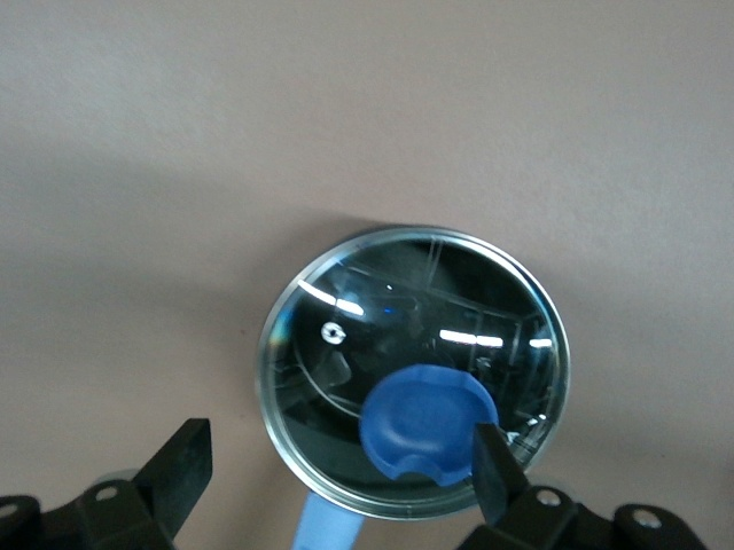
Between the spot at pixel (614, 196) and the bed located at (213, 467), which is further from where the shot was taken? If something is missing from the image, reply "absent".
absent

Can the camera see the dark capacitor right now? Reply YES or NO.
NO

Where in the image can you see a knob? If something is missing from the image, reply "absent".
(424, 418)

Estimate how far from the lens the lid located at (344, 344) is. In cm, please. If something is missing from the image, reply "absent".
That's 26.0 cm.

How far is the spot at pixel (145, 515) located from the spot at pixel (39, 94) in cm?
It's about 31.1 cm.

